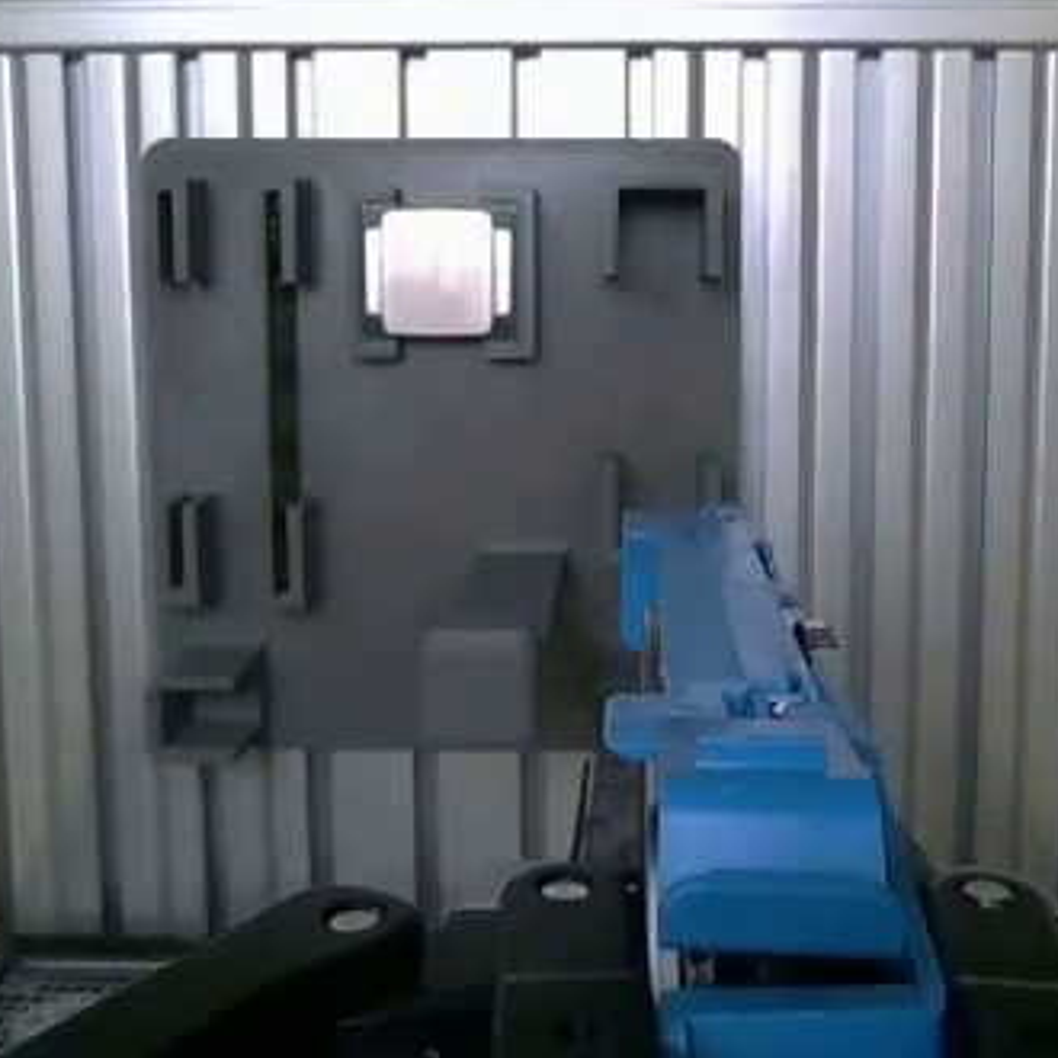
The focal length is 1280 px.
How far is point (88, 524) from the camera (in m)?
0.447
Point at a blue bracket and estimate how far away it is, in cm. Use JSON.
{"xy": [780, 860], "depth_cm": 11.2}
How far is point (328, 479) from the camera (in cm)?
43.9
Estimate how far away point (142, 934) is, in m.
0.460
